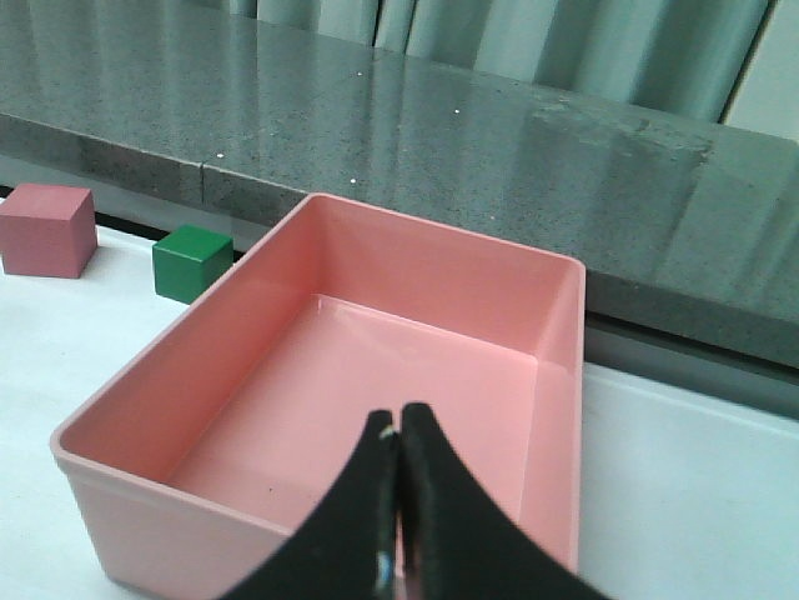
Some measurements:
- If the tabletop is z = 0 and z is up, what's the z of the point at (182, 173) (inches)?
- 3.2 inches
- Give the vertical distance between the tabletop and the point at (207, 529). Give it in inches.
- 3.3 inches
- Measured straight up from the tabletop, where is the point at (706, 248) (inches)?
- 3.6 inches
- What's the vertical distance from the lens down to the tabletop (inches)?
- 13.0 inches
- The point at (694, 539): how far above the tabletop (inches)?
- 0.0 inches
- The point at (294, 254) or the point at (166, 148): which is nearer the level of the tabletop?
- the point at (294, 254)
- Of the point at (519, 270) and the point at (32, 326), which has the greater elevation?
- the point at (519, 270)
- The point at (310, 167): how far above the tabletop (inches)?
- 3.6 inches
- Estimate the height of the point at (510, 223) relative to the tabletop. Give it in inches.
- 3.6 inches
